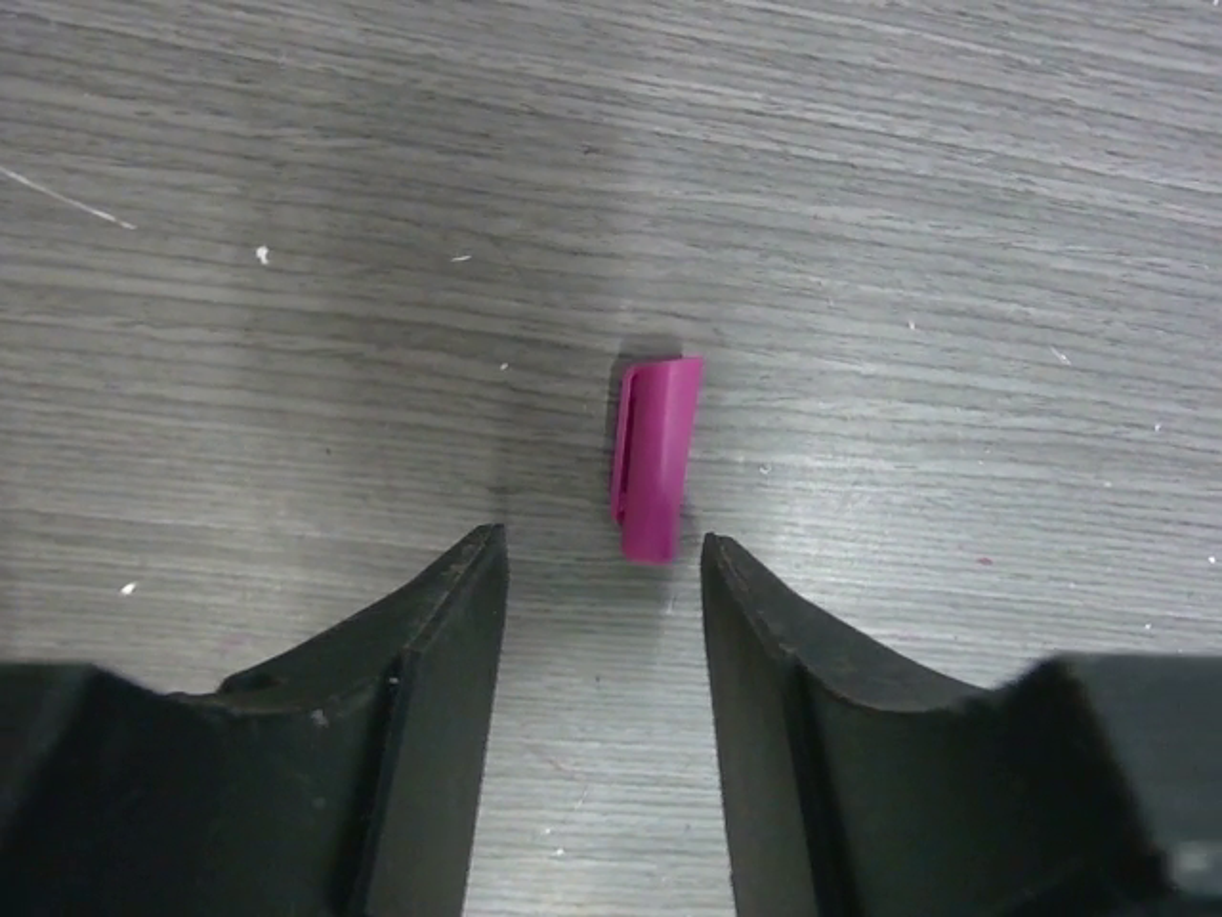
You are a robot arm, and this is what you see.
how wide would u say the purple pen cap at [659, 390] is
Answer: 1.4 centimeters
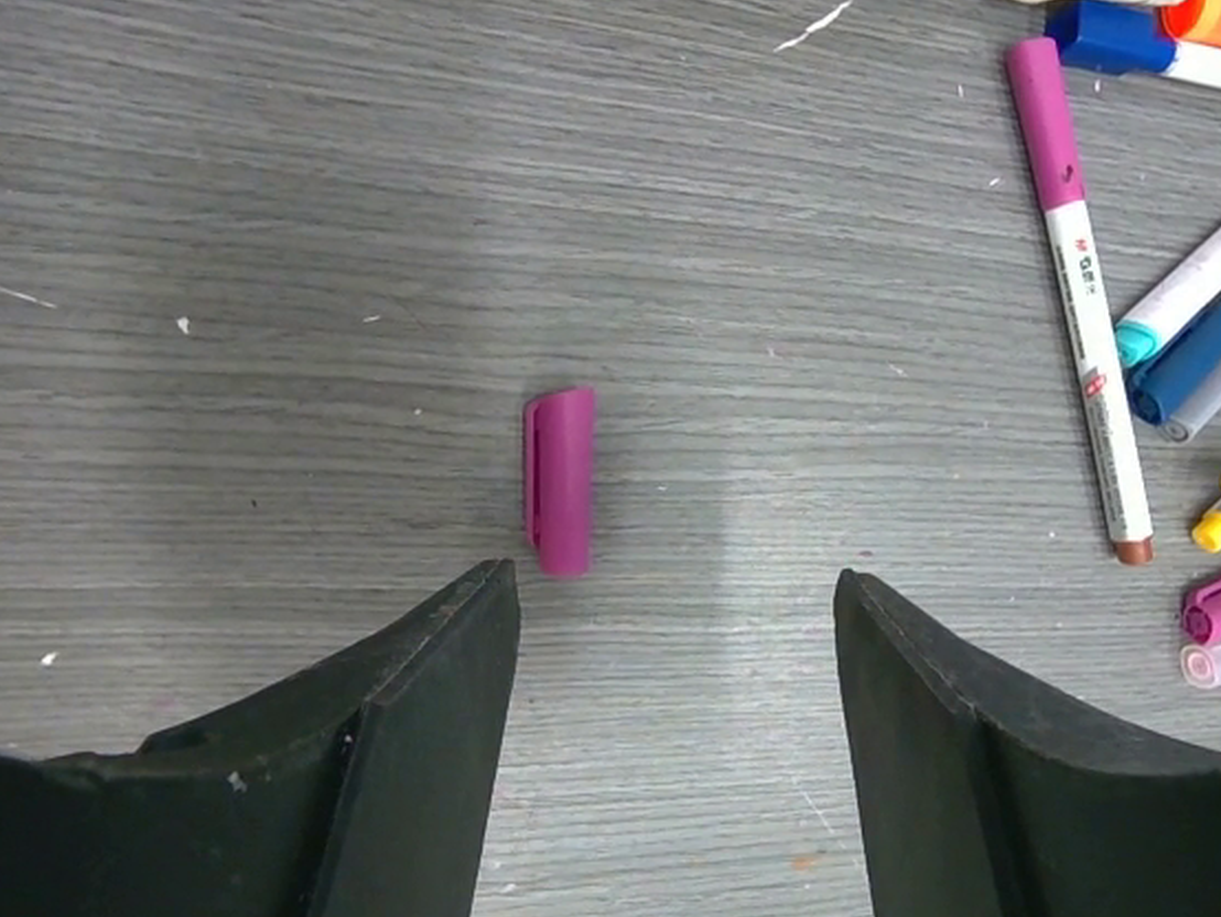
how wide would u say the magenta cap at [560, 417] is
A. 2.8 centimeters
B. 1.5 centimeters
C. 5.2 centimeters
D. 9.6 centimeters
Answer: B.
